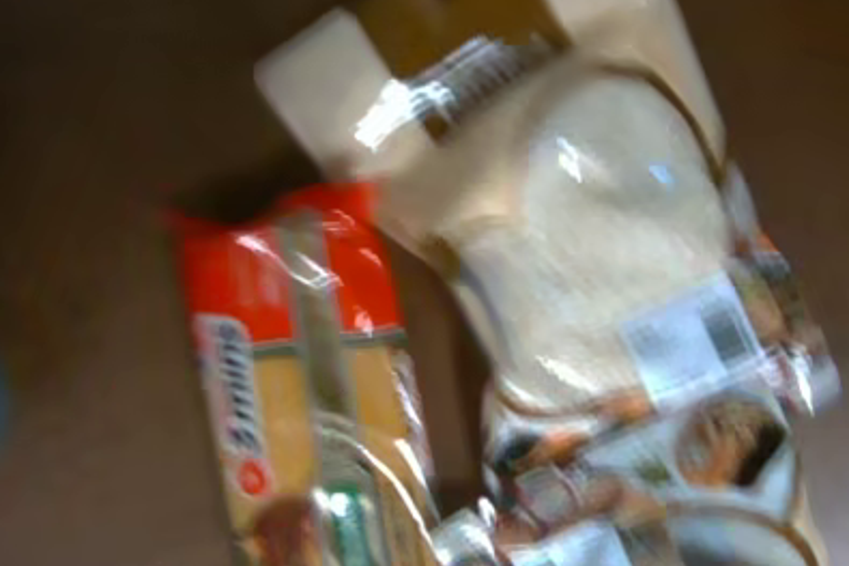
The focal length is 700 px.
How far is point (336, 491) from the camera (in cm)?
28.1
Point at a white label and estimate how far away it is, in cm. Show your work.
Position in the image: (693, 341)
Endpoints: (639, 371), (747, 317)
Span in the image = sqrt((747 - 639)**2 + (371 - 317)**2) = 121 px
Physical span ~ 4.9 cm
Distance from the camera = focal length * physical span / span in the image = 700 * 4.9 / 121 = 28.3 cm
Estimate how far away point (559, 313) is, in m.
0.28
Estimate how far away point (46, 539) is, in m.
0.32
